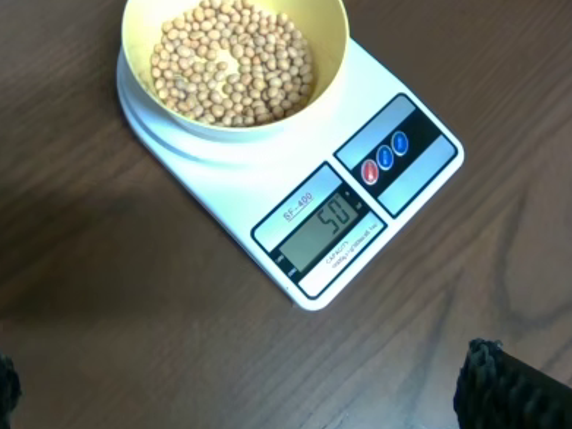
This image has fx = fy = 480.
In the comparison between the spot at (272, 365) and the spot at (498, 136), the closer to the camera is the spot at (272, 365).
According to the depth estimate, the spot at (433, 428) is 281 mm from the camera.
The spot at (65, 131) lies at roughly 302 mm from the camera.
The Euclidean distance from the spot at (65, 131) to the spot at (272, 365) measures 201 mm.
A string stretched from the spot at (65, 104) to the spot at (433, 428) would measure 306 mm.
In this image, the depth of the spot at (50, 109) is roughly 305 mm.
